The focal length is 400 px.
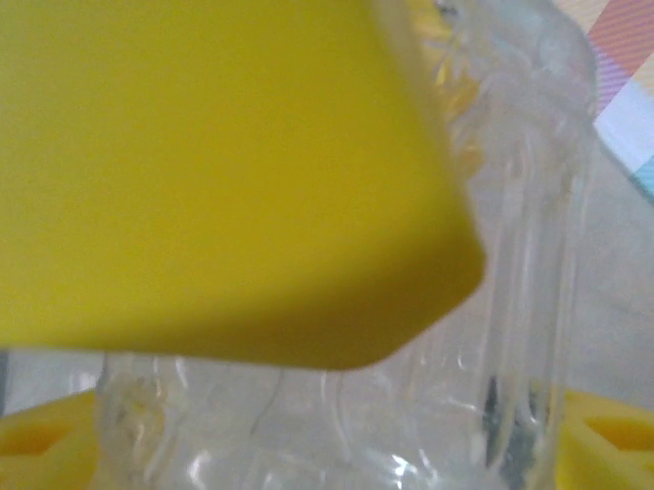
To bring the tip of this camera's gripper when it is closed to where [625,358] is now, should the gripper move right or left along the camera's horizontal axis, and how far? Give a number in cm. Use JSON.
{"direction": "right", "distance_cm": 28.7}

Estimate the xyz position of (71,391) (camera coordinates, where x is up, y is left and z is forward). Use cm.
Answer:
(-12.0, 20.8, 32.9)

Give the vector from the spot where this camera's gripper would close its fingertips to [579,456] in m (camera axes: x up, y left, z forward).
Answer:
(0.001, -0.040, -0.028)

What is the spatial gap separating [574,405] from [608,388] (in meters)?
0.374

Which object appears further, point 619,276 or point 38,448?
point 619,276

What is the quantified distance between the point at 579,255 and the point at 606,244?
0.039 m

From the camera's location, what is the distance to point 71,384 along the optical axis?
33.2cm

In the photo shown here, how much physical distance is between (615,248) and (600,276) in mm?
47

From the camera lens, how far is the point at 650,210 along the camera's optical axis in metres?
0.474

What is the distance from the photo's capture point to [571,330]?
0.390 m

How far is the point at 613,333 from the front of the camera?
0.390 m

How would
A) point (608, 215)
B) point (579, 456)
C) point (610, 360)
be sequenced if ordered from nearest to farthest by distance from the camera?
point (579, 456), point (610, 360), point (608, 215)

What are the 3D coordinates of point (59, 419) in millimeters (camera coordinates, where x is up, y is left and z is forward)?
(-32, 49, 74)

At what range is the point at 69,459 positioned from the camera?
0.061 m

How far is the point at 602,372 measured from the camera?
369 millimetres

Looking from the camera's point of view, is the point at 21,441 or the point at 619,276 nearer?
the point at 21,441

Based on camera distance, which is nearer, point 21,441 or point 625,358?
point 21,441

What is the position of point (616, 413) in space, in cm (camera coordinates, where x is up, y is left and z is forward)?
(-2.9, -5.2, 7.0)

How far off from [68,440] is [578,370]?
1.385 feet

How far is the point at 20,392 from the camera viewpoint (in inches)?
12.85

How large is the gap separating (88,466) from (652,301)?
51.4 cm

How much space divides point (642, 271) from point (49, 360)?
23.25 inches

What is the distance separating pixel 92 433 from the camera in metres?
0.067

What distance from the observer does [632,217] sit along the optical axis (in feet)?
1.531

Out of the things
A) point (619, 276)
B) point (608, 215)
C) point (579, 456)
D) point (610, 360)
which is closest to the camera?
point (579, 456)

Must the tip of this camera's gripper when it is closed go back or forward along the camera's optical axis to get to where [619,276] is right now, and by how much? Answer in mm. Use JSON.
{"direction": "forward", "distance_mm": 331}

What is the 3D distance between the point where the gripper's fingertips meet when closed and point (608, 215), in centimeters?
50.5
